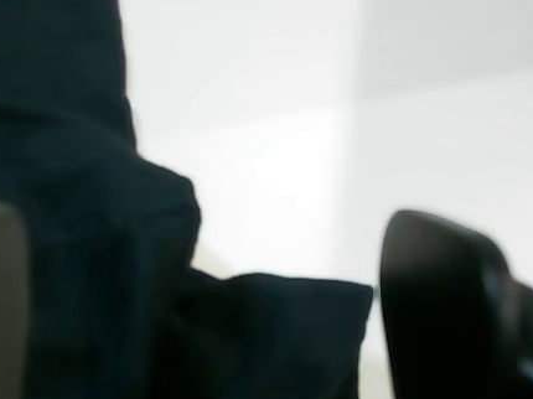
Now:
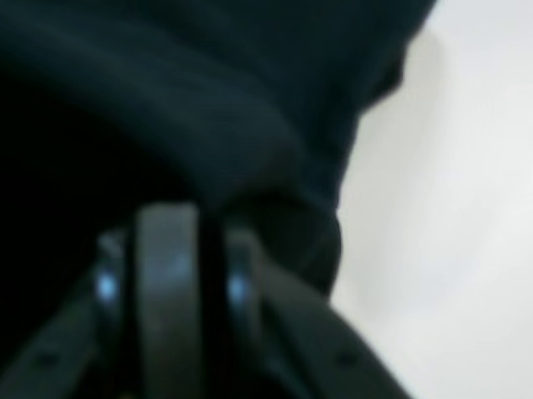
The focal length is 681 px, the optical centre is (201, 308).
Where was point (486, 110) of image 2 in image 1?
out of view
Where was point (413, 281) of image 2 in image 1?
out of view
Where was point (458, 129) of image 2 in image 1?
out of view
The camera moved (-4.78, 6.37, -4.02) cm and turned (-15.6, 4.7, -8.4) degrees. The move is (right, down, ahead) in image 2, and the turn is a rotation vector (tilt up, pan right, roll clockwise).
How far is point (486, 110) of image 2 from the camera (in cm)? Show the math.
In image 1: out of view, so can't triangulate
Depth ≈ 26.0 cm
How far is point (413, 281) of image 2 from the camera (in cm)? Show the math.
In image 1: out of view, so can't triangulate
Depth ≈ 25.2 cm
